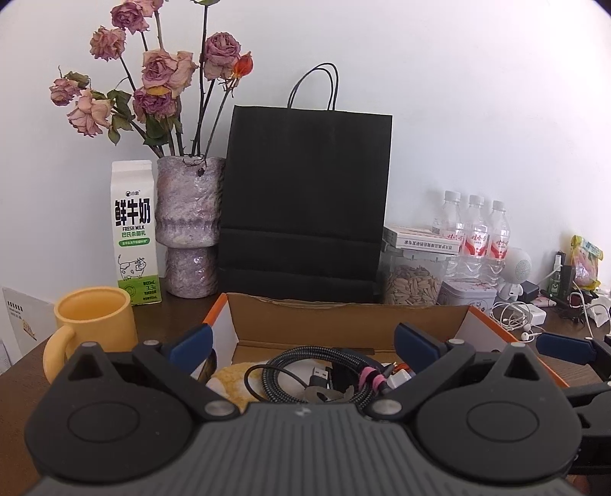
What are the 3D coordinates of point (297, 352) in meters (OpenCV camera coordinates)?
(-0.005, 0.084, 0.237)

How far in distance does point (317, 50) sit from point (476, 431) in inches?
23.78

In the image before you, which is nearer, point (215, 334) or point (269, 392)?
point (269, 392)

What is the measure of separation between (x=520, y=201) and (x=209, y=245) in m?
0.68

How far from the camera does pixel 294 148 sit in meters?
0.41

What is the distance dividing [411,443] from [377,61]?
60.7cm

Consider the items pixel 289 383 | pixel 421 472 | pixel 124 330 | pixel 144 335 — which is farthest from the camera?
pixel 144 335

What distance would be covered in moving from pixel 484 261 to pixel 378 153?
0.33 meters

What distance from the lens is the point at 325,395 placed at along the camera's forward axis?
0.18 meters

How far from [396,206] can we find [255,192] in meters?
0.28

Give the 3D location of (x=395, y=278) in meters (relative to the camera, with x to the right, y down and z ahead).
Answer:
(0.148, 0.038, 0.441)

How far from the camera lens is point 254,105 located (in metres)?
0.48

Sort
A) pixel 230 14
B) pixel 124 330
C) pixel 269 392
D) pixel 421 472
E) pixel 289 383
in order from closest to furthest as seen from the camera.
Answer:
pixel 421 472, pixel 269 392, pixel 289 383, pixel 124 330, pixel 230 14

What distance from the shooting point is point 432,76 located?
0.46 m

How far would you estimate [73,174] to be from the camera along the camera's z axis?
510mm

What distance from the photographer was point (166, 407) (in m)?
0.05

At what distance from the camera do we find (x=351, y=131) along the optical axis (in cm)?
39.8

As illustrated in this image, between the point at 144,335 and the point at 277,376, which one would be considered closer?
the point at 277,376

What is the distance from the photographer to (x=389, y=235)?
413 millimetres

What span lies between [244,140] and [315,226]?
0.564 ft

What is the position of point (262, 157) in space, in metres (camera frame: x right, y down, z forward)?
(-0.063, -0.148, 0.413)

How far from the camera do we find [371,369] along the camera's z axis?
0.661ft
